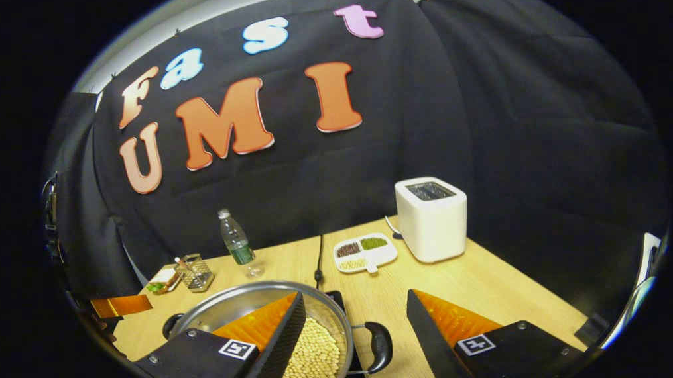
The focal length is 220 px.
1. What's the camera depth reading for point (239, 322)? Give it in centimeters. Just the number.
9.1
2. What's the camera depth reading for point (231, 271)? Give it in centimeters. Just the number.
60.3
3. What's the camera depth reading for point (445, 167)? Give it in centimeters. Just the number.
80.2
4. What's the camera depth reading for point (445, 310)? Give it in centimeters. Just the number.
9.2
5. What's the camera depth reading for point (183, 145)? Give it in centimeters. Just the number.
65.1
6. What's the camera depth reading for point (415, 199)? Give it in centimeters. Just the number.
41.8
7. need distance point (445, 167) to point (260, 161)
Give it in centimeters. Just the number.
72.9
